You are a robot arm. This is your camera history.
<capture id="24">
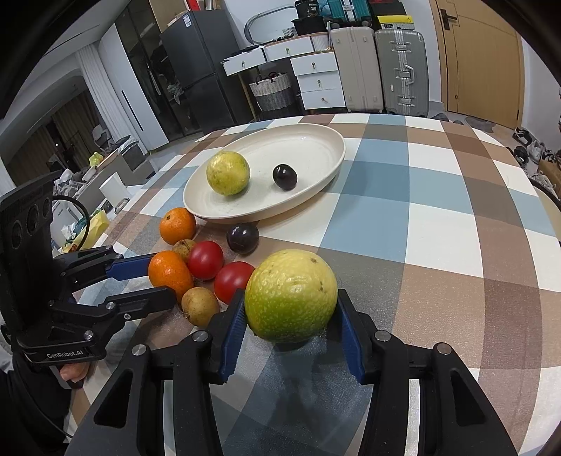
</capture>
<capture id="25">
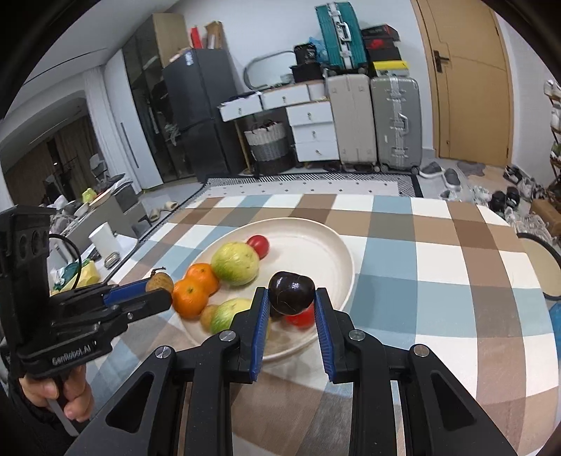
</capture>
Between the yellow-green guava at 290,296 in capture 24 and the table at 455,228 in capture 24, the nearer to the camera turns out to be the yellow-green guava.
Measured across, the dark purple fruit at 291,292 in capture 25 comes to 0.026 m.
